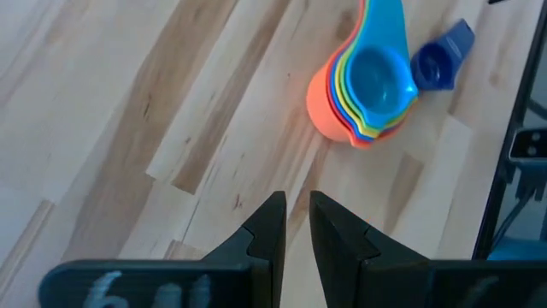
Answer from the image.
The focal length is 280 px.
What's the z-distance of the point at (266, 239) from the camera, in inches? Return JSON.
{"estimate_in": 2.6}
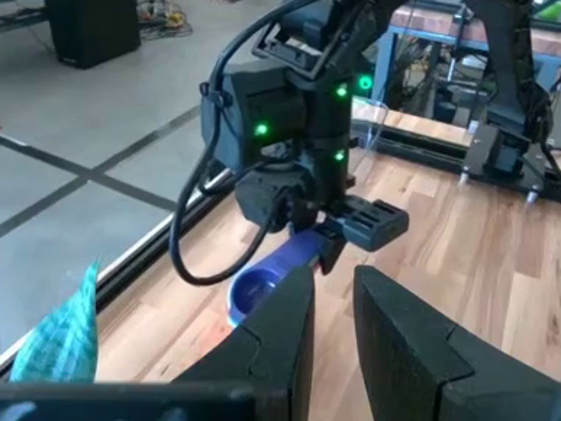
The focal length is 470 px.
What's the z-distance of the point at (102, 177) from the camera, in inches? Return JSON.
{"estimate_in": 90.8}
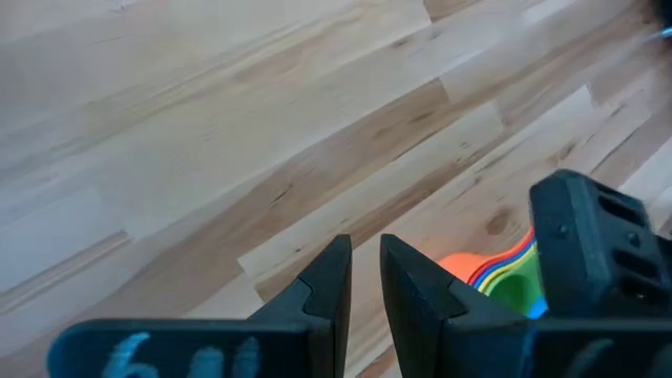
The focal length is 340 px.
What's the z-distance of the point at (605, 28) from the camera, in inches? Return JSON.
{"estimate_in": 15.9}
